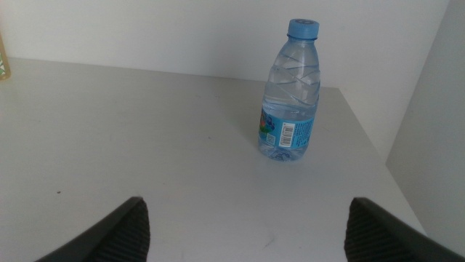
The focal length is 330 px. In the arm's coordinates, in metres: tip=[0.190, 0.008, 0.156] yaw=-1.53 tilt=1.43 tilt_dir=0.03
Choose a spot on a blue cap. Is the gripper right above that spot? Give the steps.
Blue cap: pixel (302, 30)
Spot straight below the gripper: below the picture
Gap right in the picture: about 0.064 m
Gap up in the picture: about 0.264 m
Picture right, in the arm's axes = (cos(yaw), sin(yaw)) = (cos(-1.53), sin(-1.53)) = (0.041, -0.999)
Picture up, in the arm's axes = (-sin(yaw), cos(yaw)) = (0.999, 0.041)
Move = gap right * picture right + gap up * picture up = 0.064 * (0.041, -0.999) + 0.264 * (0.999, 0.041) = (0.266, -0.053) m
Target = tip + move = (0.190, 0.008) + (0.266, -0.053) = (0.456, -0.045) m
Distance to move = sqrt(0.266^2 + (-0.053)^2) = 0.271 m
Lined up (within 0.02 m)? 0.271 >= 0.02, so no
